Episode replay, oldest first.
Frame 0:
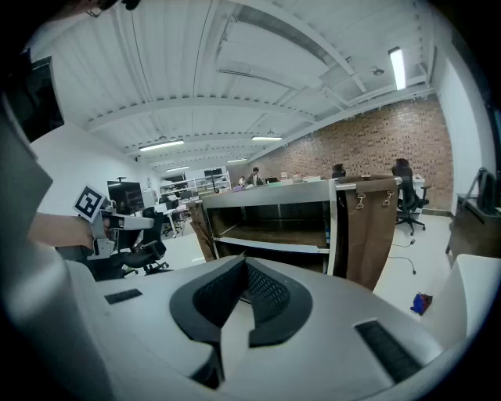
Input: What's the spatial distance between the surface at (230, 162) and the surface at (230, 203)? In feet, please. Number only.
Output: 14.7
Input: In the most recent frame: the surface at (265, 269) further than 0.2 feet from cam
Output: yep
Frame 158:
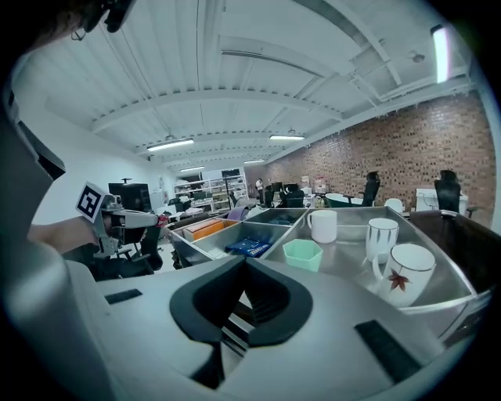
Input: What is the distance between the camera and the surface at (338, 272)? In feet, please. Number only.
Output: 0.7
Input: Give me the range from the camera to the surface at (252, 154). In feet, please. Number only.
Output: 14.4
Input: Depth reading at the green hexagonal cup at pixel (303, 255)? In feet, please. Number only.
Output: 0.7
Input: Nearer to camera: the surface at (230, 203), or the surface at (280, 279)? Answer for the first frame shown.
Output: surface at (280, 279)
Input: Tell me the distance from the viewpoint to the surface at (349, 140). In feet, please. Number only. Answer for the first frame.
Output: 7.7
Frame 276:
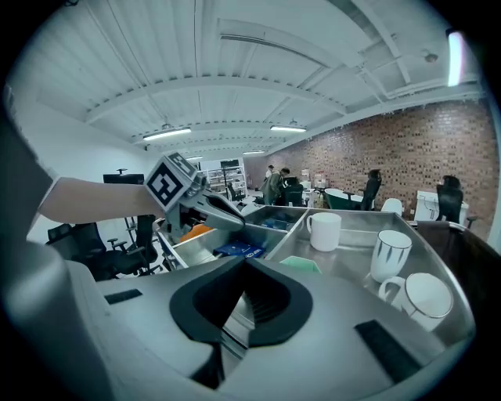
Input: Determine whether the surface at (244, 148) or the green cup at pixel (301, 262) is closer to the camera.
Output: green cup at pixel (301, 262)
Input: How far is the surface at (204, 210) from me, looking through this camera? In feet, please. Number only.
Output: 0.6
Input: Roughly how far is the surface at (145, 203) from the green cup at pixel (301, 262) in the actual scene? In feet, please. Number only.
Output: 1.0
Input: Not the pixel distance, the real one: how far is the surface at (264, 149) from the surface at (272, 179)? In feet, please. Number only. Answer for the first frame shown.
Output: 8.6
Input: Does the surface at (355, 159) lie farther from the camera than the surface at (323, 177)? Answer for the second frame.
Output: nope
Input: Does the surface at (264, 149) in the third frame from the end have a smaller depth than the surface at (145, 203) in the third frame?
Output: nope
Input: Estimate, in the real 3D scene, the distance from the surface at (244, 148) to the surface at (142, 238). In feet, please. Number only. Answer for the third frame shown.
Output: 14.4
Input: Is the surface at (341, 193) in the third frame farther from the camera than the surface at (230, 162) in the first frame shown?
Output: nope
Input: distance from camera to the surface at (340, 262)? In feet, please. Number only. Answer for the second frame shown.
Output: 0.8
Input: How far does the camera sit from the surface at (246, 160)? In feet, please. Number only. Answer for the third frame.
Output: 15.3
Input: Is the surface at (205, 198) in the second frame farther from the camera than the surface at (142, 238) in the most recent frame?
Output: yep
